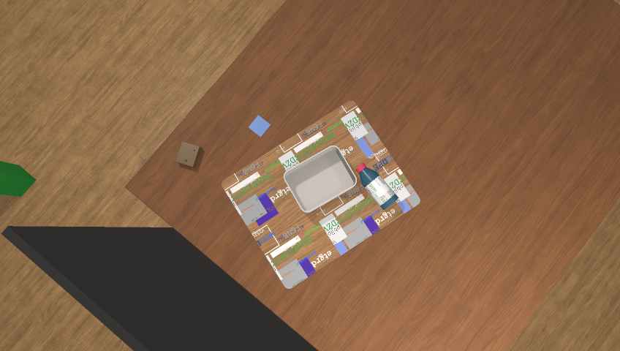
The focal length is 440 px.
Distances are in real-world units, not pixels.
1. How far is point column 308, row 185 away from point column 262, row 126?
Roughly 8 inches
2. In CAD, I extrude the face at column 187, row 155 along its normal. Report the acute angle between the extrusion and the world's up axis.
Roughly 0°
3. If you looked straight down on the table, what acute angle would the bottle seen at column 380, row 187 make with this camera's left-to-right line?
Roughly 51°
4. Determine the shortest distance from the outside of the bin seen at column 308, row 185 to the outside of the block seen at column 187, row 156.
Roughly 10 inches
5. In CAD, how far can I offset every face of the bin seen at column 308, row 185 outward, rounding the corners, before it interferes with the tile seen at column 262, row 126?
Roughly 5 inches
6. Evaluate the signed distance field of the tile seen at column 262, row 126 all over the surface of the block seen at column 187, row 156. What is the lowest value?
Roughly 6 inches
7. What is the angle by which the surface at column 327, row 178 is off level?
Roughly 0°
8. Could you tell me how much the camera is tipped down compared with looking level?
Roughly 83°
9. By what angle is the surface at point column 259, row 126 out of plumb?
Roughly 90°
